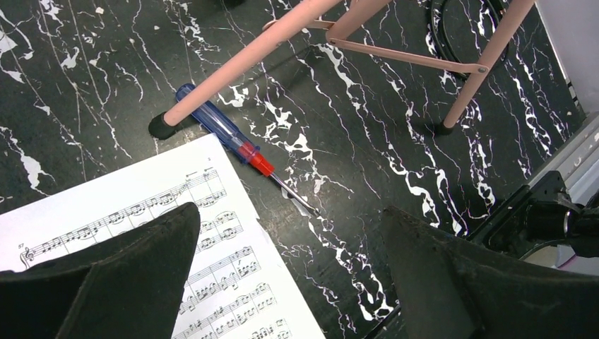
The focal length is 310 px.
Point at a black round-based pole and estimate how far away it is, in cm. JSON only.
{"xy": [161, 130], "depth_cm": 29.2}
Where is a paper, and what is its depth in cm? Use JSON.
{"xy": [242, 303], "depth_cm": 31.5}
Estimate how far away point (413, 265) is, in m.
0.108
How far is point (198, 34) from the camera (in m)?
0.309
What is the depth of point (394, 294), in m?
0.385
